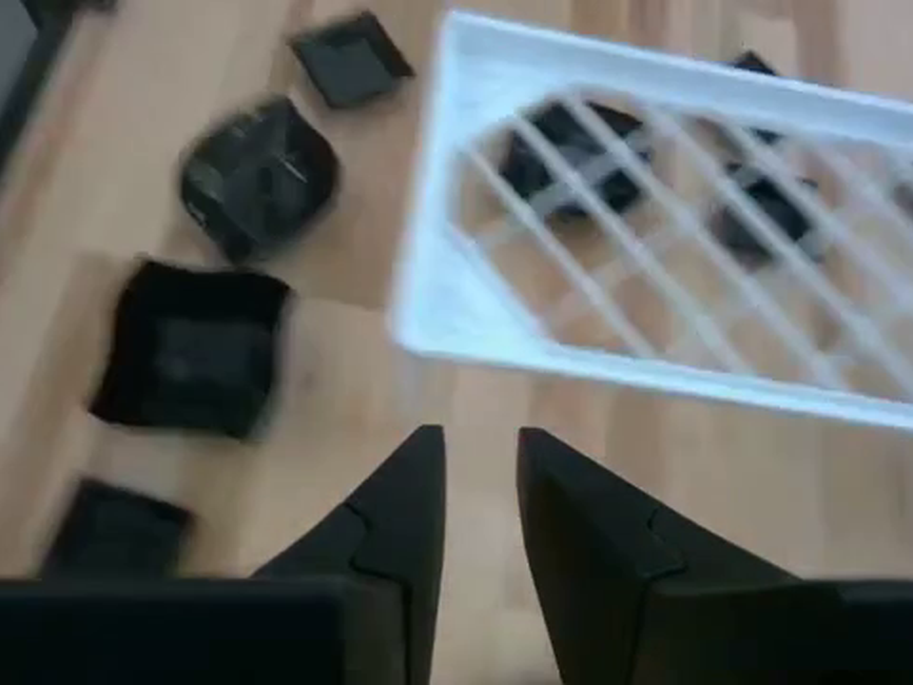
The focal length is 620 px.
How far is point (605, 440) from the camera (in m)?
0.349
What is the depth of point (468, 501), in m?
0.330
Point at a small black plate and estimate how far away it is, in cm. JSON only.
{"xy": [124, 531], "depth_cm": 30.4}
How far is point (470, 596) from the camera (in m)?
0.316
